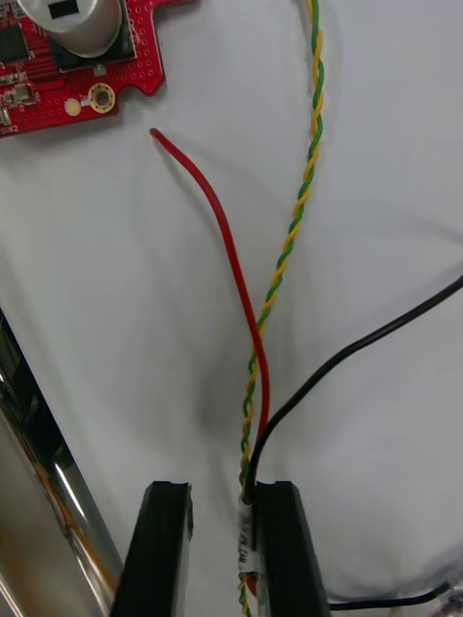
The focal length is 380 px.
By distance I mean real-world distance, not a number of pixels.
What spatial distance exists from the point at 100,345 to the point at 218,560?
0.284 feet

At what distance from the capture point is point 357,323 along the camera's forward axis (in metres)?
0.099

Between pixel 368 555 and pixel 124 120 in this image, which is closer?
pixel 124 120

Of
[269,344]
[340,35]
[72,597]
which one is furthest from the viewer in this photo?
[72,597]

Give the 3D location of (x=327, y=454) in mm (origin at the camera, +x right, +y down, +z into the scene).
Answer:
(31, 44, 113)

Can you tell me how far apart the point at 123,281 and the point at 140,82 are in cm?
4.8

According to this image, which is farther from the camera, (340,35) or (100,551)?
(100,551)

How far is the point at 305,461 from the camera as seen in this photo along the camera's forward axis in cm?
11.4

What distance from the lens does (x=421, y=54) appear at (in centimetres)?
8.0

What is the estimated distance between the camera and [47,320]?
0.110 m

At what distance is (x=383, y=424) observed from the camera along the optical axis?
108 millimetres

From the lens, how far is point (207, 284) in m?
0.101

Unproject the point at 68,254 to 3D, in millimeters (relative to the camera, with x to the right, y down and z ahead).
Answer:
(-42, -15, 103)

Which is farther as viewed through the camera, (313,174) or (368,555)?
(368,555)

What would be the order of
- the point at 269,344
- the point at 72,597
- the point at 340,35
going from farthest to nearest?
the point at 72,597, the point at 269,344, the point at 340,35

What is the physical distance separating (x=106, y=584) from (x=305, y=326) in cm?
11.9

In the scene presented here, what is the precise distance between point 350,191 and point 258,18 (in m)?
0.042

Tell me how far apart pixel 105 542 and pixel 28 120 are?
5.30 inches

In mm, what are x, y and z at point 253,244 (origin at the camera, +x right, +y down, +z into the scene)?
(8, -16, 96)

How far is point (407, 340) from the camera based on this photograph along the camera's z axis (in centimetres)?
9.9

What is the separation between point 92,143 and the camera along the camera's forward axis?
9.3 cm

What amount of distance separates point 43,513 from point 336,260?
11.7 centimetres

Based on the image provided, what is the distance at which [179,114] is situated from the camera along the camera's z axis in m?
0.088
